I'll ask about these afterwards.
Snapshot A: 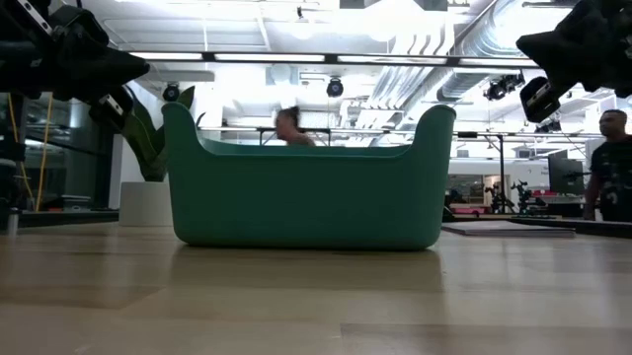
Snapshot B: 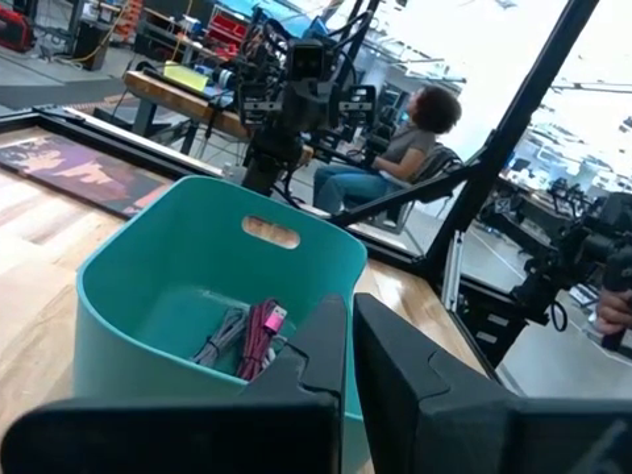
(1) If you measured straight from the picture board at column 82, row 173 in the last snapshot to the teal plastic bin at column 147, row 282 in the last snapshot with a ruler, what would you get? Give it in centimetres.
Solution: They're about 31.0 cm apart.
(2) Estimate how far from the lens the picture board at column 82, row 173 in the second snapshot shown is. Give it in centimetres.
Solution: Close to 58.5 cm.
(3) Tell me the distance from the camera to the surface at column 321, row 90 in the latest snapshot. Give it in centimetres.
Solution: It's 56.9 cm away.
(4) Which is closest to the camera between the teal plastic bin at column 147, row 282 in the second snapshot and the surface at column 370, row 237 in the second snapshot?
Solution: The teal plastic bin at column 147, row 282 in the second snapshot, I think.
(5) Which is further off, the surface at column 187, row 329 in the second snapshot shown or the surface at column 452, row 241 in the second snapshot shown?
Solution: It would be the surface at column 452, row 241 in the second snapshot shown.
